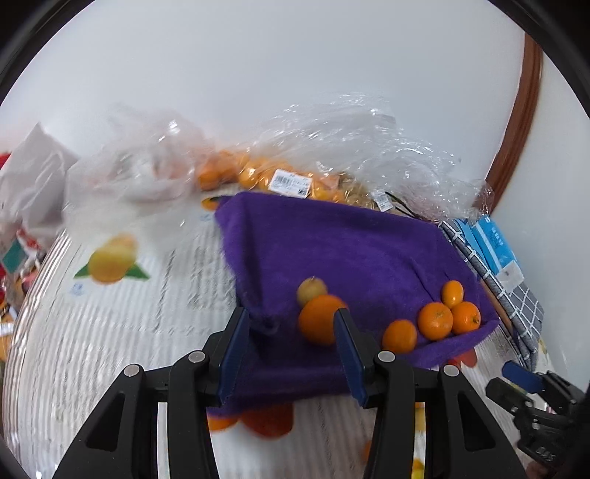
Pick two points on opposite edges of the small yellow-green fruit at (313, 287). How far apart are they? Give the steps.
Actual size ~ 2.6 cm
Endpoints: (297, 297), (323, 282)
Size in pixels = sqrt((323 - 297)**2 + (297 - 282)**2) = 30 px
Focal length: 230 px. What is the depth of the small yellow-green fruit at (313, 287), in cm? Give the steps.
Depth = focal length * actual size / size in pixels = 230 * 2.6 / 30 = 19.9 cm
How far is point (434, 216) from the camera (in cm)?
36.5
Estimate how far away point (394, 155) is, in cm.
37.5
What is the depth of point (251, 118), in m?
0.331
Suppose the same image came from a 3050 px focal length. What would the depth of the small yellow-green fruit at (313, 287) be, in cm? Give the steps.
Depth = focal length * actual size / size in pixels = 3050 * 2.6 / 30 = 264.3 cm
